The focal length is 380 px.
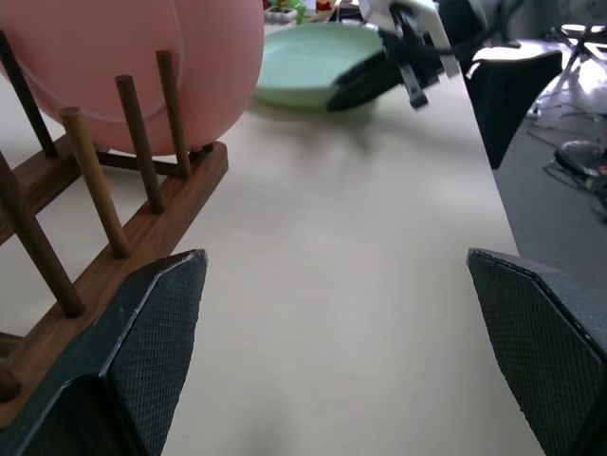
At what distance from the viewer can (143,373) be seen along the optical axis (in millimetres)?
64

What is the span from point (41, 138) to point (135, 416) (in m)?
0.261

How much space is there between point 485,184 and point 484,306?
23.2 centimetres

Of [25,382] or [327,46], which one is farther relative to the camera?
[327,46]

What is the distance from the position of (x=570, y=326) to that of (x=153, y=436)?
0.075 meters

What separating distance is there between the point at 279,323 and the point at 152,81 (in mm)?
154

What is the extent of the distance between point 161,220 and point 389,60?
0.224 metres

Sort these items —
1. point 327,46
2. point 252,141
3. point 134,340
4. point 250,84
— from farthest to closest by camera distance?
point 327,46
point 252,141
point 250,84
point 134,340

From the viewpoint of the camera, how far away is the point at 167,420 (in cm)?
7.2

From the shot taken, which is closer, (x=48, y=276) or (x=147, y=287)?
(x=147, y=287)

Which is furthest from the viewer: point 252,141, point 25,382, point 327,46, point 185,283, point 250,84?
point 327,46

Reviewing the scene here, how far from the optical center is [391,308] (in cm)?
19.9

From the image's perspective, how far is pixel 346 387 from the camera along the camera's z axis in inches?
6.51

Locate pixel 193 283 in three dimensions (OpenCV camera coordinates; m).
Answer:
(-0.027, 0.013, 0.091)

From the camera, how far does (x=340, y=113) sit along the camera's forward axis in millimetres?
374

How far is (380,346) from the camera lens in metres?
0.181

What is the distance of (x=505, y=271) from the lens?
0.083 meters

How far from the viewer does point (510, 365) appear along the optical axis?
0.082 meters

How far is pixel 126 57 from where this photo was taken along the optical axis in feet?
0.679

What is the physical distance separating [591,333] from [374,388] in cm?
11.9

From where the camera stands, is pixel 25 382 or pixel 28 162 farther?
pixel 28 162

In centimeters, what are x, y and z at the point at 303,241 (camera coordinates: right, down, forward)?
(0.0, 0.8, 23.5)

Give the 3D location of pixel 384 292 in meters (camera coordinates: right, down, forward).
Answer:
(0.044, 0.034, 0.207)
